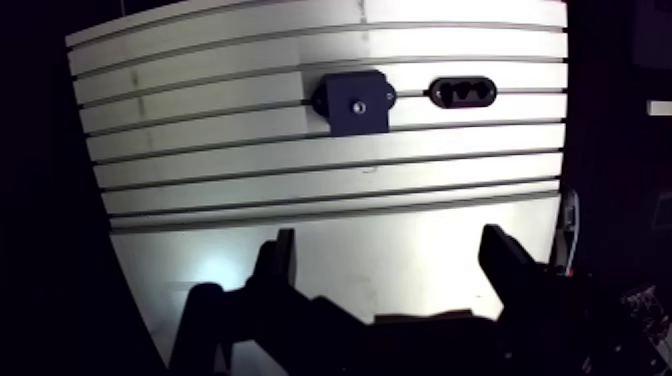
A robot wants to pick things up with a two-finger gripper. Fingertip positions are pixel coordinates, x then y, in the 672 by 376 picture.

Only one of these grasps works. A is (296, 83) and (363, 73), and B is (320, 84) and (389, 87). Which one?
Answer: B

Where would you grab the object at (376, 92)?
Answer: [[322, 106], [391, 100]]

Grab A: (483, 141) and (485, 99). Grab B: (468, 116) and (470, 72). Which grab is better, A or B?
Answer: B

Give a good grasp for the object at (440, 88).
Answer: [[463, 74], [466, 115]]

